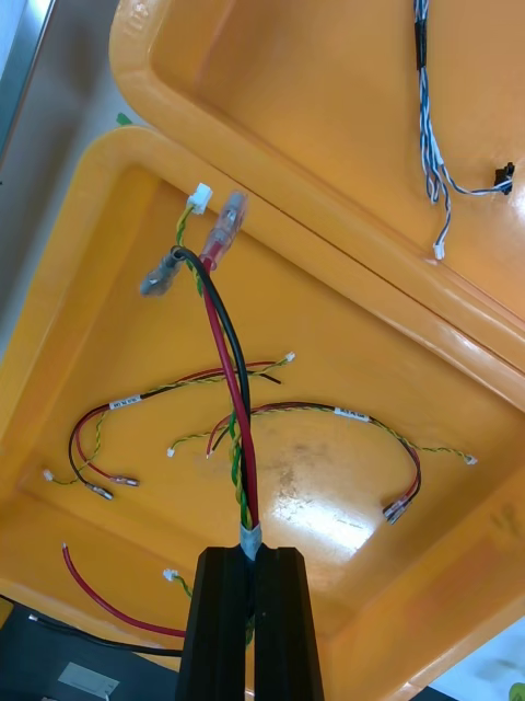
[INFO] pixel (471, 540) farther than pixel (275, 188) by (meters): 0.130
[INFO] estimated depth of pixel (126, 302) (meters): 0.265
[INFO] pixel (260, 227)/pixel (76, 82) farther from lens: pixel (76, 82)
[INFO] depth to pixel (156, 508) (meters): 0.329
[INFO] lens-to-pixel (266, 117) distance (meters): 0.220
